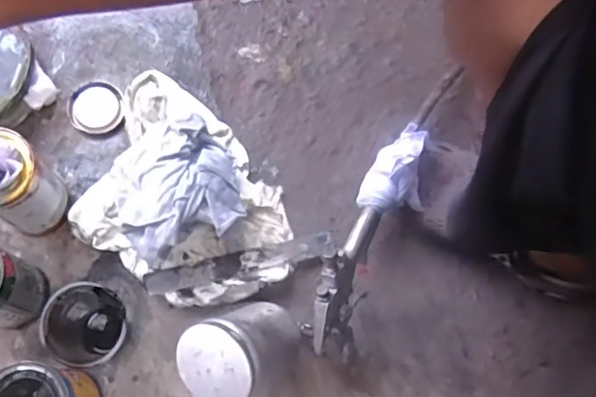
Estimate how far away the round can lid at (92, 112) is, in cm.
65.0
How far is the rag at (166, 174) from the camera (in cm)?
58.3
